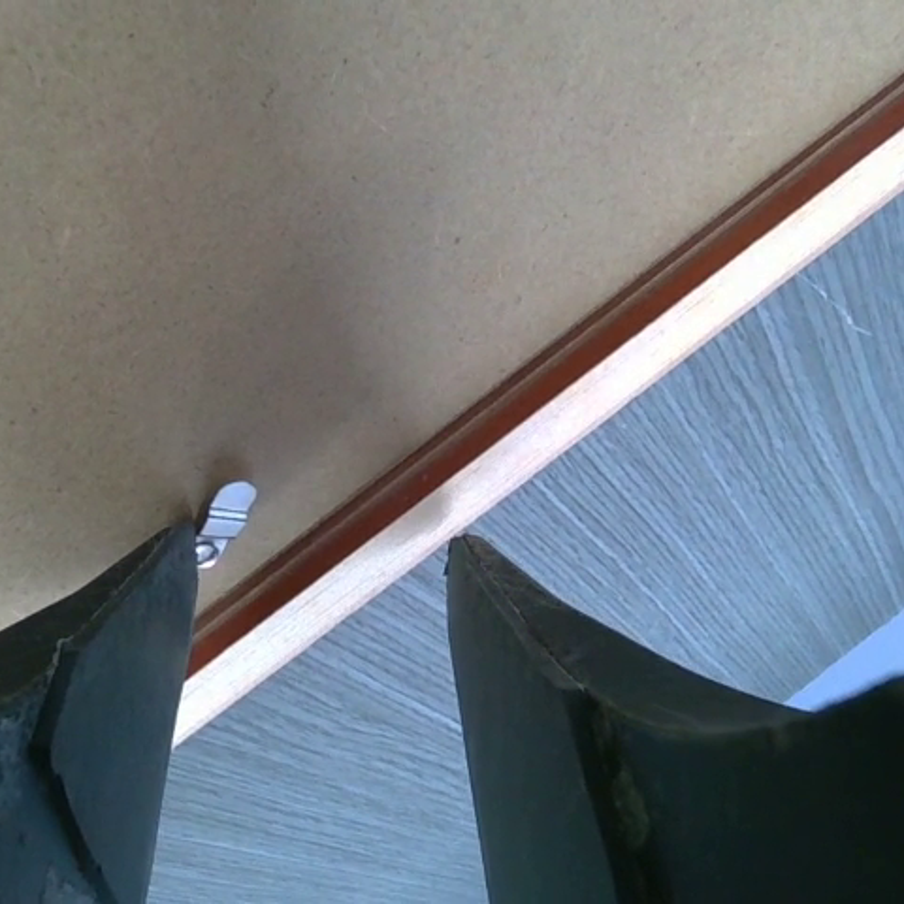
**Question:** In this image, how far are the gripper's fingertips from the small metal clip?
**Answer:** 0.8 in

